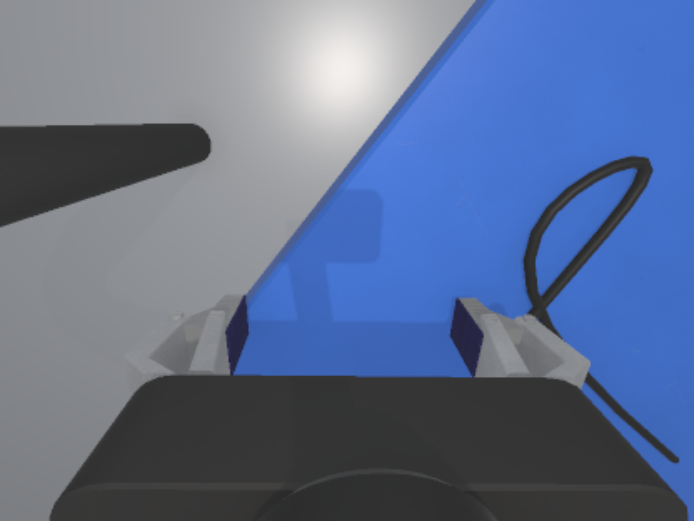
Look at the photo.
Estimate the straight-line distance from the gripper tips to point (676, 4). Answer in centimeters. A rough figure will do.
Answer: 16
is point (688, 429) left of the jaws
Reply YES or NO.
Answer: NO.
